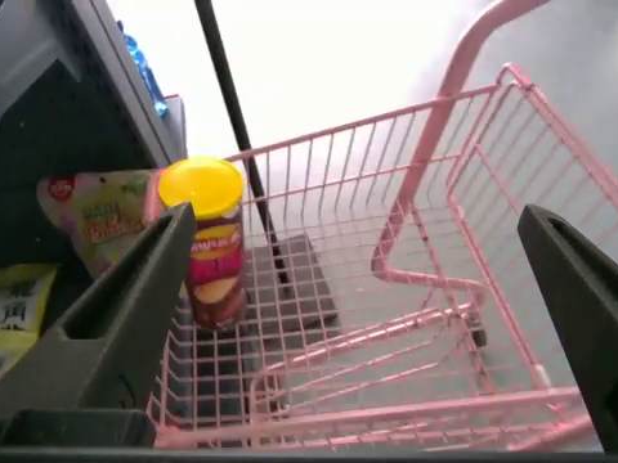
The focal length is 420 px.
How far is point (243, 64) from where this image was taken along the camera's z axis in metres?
1.960

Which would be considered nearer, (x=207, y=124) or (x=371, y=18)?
(x=207, y=124)

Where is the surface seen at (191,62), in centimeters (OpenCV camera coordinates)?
(-47.2, -67.9, 172.4)

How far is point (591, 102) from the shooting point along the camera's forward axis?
1.679 m

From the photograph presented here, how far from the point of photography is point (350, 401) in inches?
37.48

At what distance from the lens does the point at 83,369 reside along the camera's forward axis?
0.225 feet

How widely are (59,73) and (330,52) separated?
1.688 metres

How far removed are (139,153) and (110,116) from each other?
67 millimetres

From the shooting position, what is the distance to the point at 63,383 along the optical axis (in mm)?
66

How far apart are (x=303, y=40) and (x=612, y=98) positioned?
1.363m

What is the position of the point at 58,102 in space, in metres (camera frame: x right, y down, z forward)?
(-0.285, -0.147, 0.493)

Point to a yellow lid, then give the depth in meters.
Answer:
(204, 187), 0.347 meters

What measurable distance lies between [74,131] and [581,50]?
2.168 meters

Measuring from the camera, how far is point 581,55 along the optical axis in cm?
186.7

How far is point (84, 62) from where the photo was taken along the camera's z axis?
0.457 meters

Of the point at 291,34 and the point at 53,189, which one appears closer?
the point at 53,189

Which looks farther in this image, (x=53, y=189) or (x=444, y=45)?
(x=444, y=45)

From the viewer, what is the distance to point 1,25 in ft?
1.054
